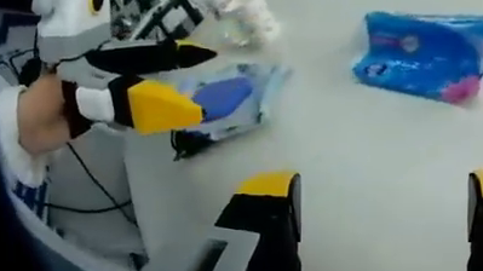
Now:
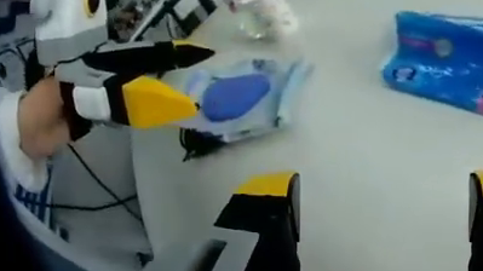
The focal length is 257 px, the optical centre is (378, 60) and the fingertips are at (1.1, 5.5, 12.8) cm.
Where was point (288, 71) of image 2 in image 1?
[269, 73]
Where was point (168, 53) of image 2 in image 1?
[171, 53]
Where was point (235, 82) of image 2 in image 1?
[221, 86]
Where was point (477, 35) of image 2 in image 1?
[442, 31]
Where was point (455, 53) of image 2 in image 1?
[422, 48]
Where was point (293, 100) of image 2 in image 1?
[274, 99]
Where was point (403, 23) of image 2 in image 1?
[374, 23]
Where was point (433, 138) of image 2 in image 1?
[401, 127]
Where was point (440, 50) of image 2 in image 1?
[407, 46]
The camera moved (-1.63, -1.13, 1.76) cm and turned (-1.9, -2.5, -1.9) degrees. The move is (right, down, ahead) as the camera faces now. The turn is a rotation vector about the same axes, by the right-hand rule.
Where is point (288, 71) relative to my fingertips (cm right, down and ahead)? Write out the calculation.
Same point in image 1: (269, 73)
Lens distortion: small
Corrected for the turn = (269, 73) rotated by (1.9, 2.5, 1.9) degrees = (282, 61)
Shift in y = 61 - 71 = -10 px
Pixels from centre = 61 - 60 = 1 px
Depth = (focal length · move down - pixels from centre · move ahead) / shift = (257 · (-1.13) - 1 · 1.76) / (-10) = (-290.41 - 1.76) / (-10) = -292.17 / (-10) = 29.2 cm
Right of the camera ≈ -10.7 cm
Down from the camera ≈ 1.4 cm
From the fingertips = (right, down, depth) - fingertips = (-10.7, 1.4, 29.2) - (1.1, 5.5, 12.8) = (-11.8, -4.1, 16.4) cm
Is that point where the fingertips would close? no
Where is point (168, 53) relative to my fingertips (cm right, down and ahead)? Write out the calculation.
Same point in image 1: (171, 53)
Lens distortion: too large to triangulate
Estimated depth ≈ 18.6 cm
Right of the camera ≈ -20.3 cm
Down from the camera ≈ -0.6 cm
From the fingertips = (right, down, depth) - fingertips = (-20.3, -0.6, 18.6) - (1.1, 5.5, 12.8) = (-21.4, -6.1, 5.8) cm
Is that point where the fingertips would close? no
